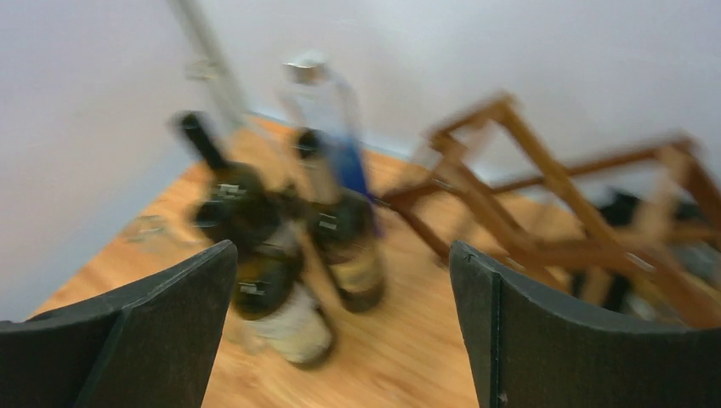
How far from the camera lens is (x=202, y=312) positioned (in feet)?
0.379

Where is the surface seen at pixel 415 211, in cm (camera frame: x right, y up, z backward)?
(6.6, -1.1, -41.3)

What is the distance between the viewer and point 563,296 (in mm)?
91

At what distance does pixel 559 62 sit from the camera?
17.09 inches

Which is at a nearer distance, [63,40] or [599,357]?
[599,357]

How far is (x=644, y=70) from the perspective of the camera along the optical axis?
39.4 cm

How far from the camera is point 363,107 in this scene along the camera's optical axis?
672mm

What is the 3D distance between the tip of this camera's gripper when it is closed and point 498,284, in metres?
0.067

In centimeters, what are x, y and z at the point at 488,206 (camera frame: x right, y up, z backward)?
(11.8, -0.5, -32.8)

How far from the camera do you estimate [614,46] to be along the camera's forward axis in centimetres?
39.2

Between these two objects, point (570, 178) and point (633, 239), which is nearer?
point (633, 239)

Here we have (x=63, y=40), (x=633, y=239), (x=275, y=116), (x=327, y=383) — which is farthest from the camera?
(x=275, y=116)

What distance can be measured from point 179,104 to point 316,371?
60.8cm

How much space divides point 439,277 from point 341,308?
142 millimetres

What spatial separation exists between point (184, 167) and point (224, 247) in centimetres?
69.7

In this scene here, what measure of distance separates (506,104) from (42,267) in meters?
0.780

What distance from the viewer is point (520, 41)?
0.439m

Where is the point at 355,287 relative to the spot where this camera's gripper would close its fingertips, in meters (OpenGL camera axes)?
(0.004, -0.085, -0.294)

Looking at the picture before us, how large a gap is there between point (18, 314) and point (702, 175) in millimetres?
953

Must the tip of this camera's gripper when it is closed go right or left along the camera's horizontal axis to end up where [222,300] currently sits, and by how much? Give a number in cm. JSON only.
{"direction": "left", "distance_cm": 4.3}

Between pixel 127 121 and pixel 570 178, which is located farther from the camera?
pixel 127 121

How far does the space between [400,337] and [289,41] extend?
51.8cm

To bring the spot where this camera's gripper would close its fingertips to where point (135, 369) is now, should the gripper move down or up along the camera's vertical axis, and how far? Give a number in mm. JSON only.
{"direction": "down", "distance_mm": 18}

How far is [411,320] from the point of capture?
47.8 cm

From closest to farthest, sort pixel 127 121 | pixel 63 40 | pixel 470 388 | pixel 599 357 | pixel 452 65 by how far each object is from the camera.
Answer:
pixel 599 357, pixel 470 388, pixel 452 65, pixel 63 40, pixel 127 121

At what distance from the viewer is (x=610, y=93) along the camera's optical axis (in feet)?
1.411

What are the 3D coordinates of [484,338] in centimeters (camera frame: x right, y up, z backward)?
(3.8, -4.1, -10.9)
